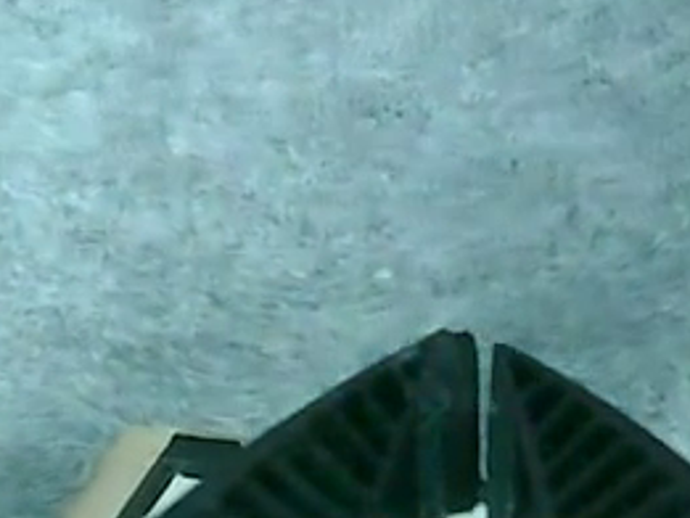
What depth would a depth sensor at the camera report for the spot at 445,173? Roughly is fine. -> approximately 212 mm
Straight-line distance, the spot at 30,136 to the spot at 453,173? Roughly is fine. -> approximately 76 mm
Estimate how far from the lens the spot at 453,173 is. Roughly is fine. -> approximately 211 mm
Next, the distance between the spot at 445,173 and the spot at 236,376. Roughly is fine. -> approximately 64 mm
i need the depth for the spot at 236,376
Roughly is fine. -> approximately 245 mm
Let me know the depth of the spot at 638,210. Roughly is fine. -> approximately 208 mm
